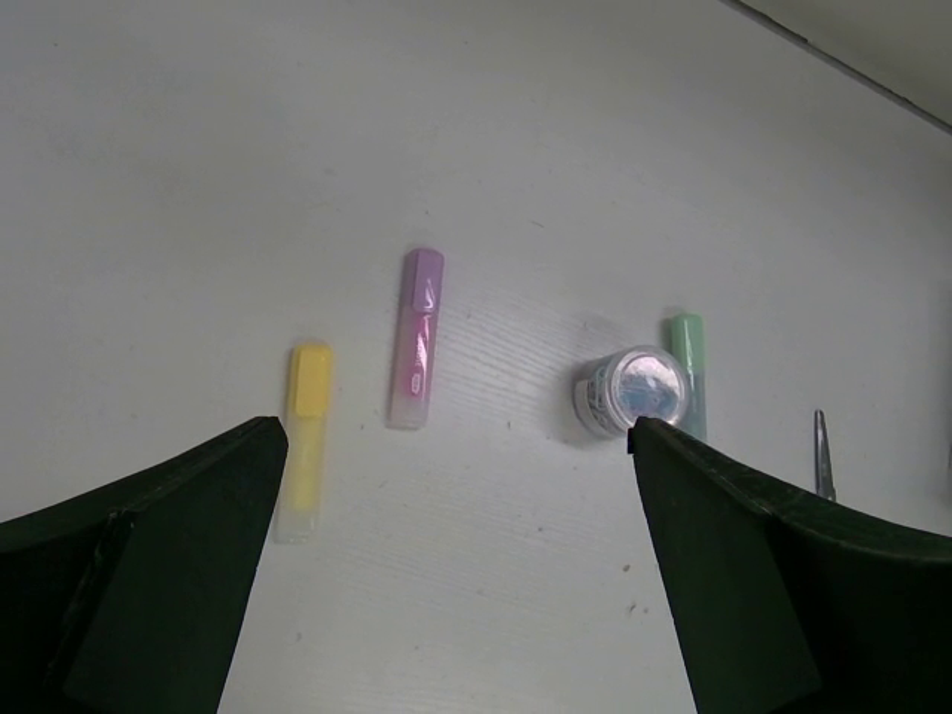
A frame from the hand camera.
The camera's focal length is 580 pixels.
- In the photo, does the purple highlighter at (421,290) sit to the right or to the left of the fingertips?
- left
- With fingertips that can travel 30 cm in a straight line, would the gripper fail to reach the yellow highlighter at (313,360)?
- no
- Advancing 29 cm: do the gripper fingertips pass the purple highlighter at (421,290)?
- yes
